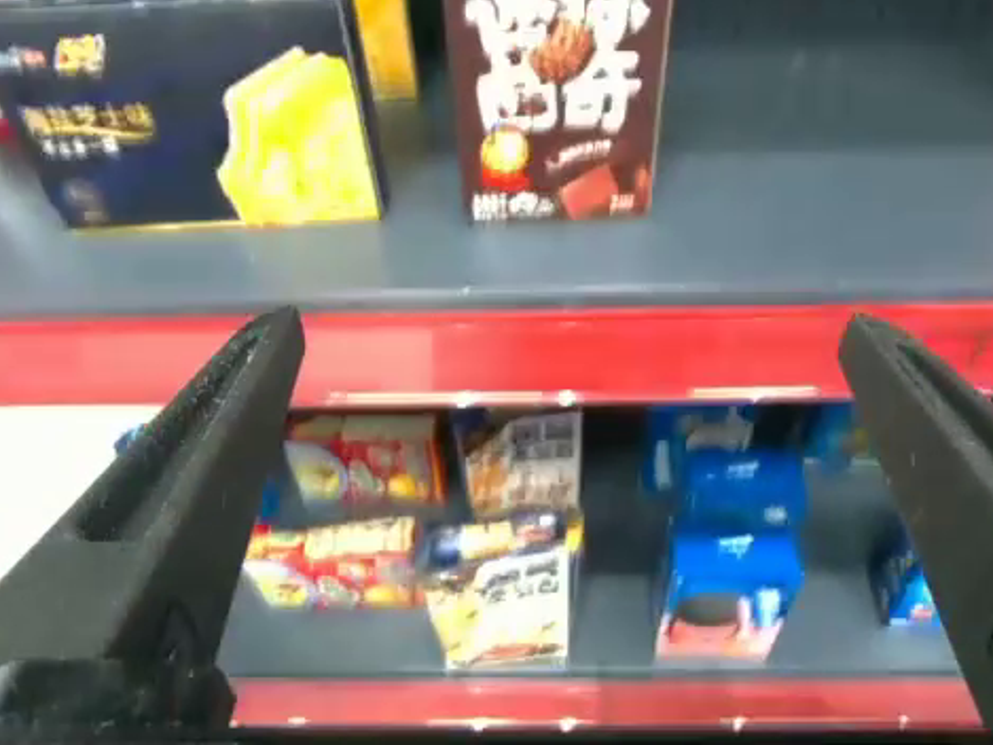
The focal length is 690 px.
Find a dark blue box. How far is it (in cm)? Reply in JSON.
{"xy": [187, 111], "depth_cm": 28.7}
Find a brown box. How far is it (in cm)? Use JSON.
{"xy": [555, 100], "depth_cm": 28.2}
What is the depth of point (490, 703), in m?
0.561
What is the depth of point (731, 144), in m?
0.372
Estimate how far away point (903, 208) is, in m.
0.325
